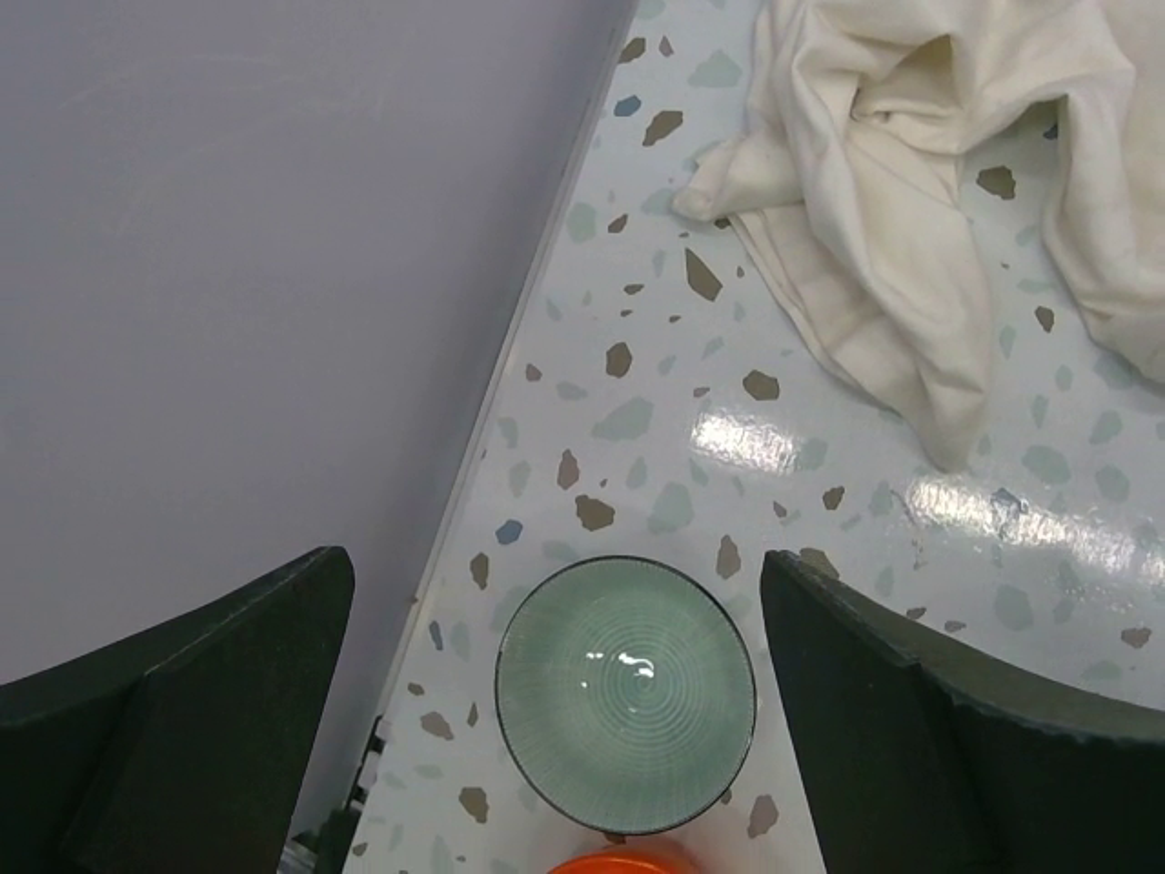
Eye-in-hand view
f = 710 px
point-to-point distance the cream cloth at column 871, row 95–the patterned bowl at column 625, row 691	30.5 cm.
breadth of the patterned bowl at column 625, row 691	11.1 cm.
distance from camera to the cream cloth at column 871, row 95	33.1 cm.
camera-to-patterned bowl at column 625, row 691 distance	34.0 cm.
